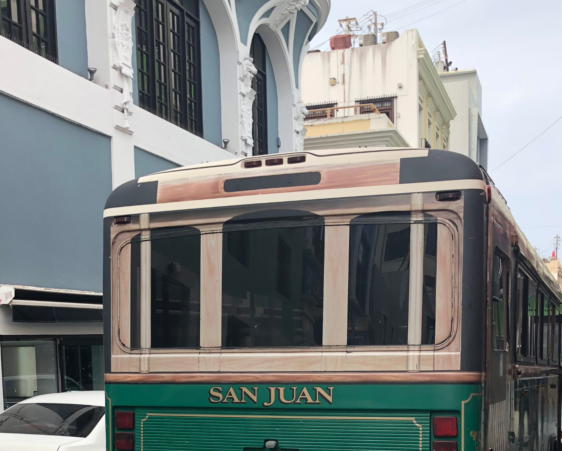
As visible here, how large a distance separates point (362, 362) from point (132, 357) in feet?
5.35

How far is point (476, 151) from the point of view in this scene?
52586mm

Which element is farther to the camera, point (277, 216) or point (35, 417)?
point (35, 417)

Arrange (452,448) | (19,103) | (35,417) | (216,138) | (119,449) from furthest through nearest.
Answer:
(216,138) > (19,103) > (35,417) > (119,449) > (452,448)

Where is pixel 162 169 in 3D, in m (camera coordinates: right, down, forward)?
(-2.28, -1.09, 15.74)

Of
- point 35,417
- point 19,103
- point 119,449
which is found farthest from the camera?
point 19,103

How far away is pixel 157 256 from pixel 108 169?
346 inches

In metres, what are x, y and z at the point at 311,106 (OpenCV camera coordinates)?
(1.41, -5.43, 37.30)

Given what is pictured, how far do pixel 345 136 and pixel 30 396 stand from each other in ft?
65.8

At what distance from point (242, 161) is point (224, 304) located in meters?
0.99

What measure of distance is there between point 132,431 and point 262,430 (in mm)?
963

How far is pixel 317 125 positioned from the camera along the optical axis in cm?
3152

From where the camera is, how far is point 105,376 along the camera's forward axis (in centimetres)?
555

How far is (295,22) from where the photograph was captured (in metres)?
21.5

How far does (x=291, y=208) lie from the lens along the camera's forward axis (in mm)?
5196

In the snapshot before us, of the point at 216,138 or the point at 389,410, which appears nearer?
the point at 389,410

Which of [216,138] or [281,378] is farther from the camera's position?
[216,138]

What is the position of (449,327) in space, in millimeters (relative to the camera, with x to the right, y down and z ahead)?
(990, 596, 4741)

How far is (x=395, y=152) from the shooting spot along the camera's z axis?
16.6ft

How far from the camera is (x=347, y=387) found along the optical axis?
4.84 meters

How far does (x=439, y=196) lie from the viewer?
15.9ft

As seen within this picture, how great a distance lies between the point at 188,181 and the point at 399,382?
1.95 metres

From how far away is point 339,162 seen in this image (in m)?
5.17
